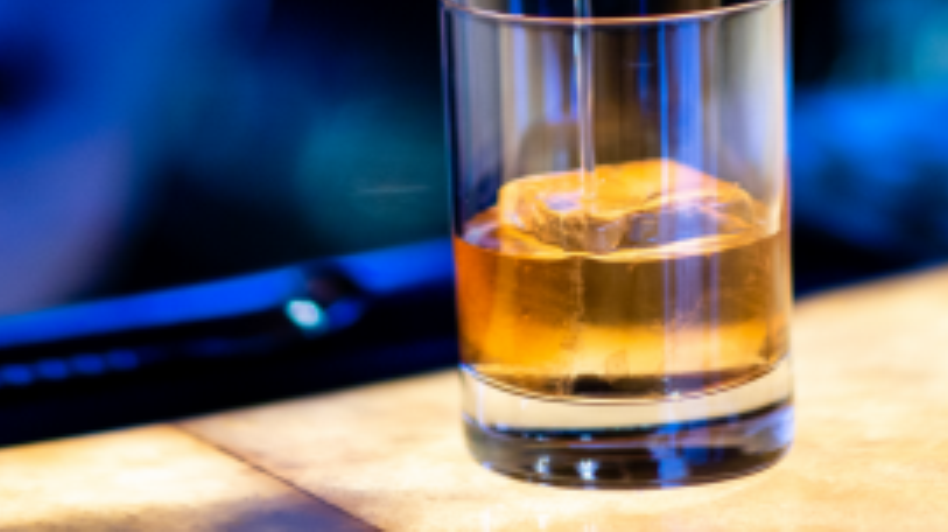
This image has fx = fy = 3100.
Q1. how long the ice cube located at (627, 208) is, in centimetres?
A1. 5.3 cm

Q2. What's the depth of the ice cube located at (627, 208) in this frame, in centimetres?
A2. 64.0 cm

